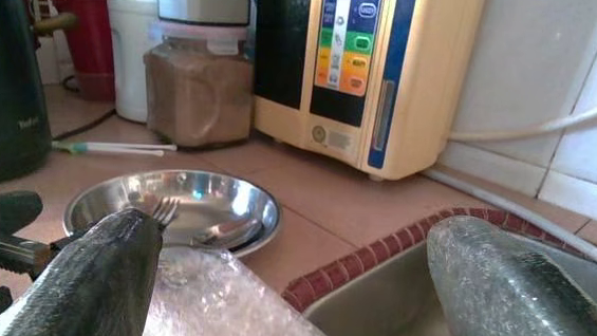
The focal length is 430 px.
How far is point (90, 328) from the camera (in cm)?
6.3
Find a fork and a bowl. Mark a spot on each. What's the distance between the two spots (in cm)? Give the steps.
Fork: pixel (164, 212), depth ≈ 37.8 cm
Bowl: pixel (213, 199), depth ≈ 38.7 cm
Gap across the image ≈ 4.5 cm
Depth gap = 38.7 − 37.8 = 0.9 cm
Total distance = √(gap across the image² + depth gap²) = √(4.5² + 0.9²) = 4.6 cm
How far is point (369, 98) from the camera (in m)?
0.440
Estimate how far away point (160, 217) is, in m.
0.372
